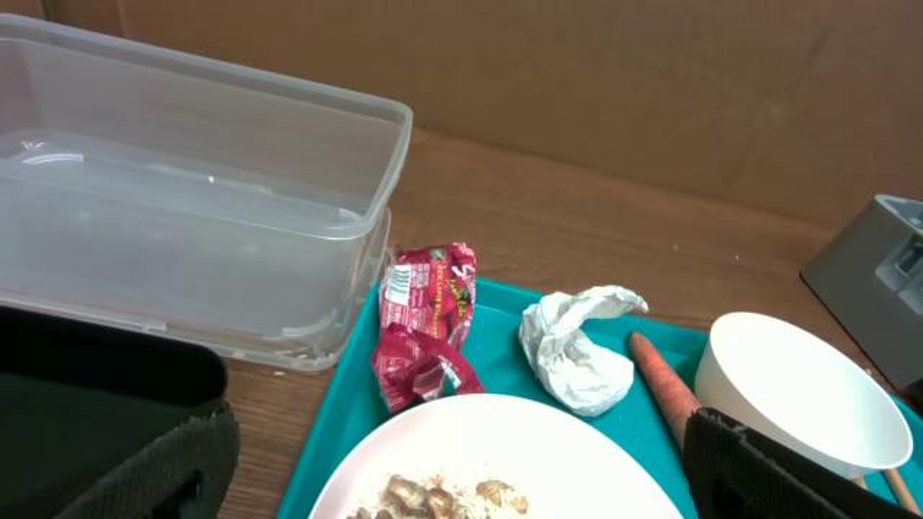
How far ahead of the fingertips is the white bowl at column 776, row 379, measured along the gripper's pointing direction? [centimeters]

About 18cm

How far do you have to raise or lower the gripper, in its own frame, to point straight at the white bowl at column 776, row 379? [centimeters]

Down by 14cm

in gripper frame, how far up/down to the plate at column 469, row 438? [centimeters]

Down by 12cm

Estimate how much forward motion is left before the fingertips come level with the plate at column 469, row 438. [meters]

About 0.11m

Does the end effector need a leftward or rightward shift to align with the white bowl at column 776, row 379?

Right

